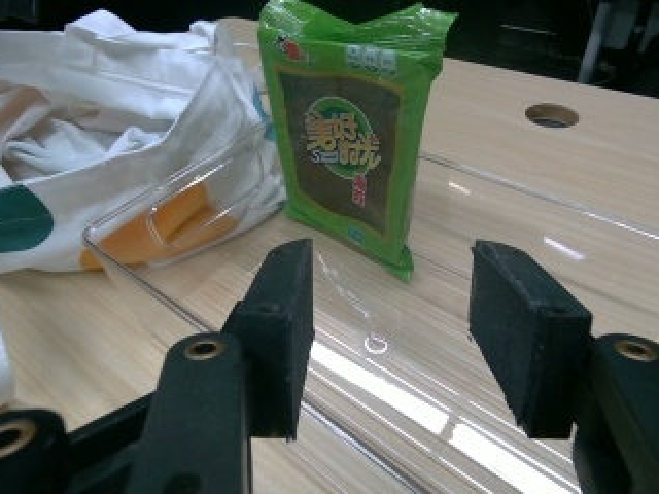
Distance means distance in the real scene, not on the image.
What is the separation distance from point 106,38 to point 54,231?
20.0 cm

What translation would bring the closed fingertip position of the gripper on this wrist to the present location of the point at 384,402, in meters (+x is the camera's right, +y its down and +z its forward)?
(0.013, 0.074, 0.118)

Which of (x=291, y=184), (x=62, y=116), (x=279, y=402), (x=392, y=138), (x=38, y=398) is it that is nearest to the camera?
(x=279, y=402)

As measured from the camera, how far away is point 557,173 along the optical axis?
35.4 centimetres

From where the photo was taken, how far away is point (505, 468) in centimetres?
20.0

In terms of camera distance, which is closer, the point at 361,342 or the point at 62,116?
the point at 361,342

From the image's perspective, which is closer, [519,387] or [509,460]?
[519,387]

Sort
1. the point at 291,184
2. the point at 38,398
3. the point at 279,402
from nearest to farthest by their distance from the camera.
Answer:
the point at 279,402 < the point at 38,398 < the point at 291,184

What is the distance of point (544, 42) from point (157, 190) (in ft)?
6.996

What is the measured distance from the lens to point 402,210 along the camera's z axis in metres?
0.251

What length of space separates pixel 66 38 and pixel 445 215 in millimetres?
356

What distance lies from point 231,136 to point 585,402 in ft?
0.857

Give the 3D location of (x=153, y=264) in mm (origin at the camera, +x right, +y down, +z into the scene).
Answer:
(-120, 12, 314)

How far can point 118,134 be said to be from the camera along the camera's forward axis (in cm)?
44.8

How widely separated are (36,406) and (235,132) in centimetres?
18.9

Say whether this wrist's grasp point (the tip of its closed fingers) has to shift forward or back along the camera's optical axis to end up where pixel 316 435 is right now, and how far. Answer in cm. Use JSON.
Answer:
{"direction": "forward", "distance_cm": 11.0}

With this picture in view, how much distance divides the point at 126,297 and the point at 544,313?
289 mm

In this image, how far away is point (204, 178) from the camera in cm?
28.3

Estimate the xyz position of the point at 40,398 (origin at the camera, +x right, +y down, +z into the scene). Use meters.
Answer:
(-0.159, 0.084, 0.255)

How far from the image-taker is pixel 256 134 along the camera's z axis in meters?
0.303

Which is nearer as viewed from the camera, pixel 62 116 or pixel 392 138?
pixel 392 138

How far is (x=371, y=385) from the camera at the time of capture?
0.237 metres

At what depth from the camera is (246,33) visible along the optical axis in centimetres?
65.8

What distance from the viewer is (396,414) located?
22.4 cm

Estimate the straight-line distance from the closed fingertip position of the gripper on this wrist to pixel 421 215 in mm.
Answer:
231

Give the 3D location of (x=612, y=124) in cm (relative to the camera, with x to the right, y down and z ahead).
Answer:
(26.4, -11.4, 40.0)

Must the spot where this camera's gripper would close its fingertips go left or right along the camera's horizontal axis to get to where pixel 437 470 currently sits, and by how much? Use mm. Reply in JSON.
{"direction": "right", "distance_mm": 35}
